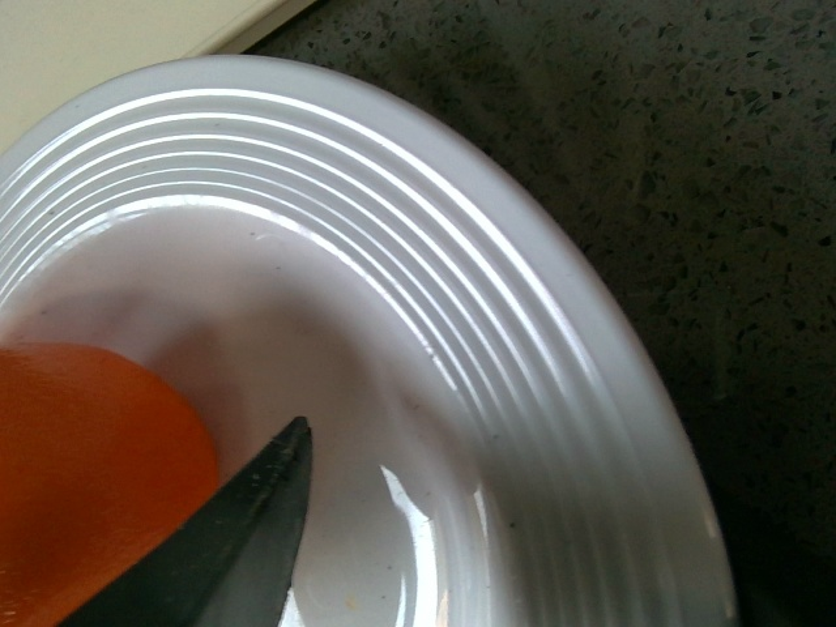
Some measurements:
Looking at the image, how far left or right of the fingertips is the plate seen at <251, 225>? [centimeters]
4.3 left
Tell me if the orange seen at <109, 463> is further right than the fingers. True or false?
false
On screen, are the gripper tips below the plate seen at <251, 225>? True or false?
true
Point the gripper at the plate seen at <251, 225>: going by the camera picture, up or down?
up
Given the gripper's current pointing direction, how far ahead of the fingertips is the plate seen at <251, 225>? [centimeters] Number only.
2.9
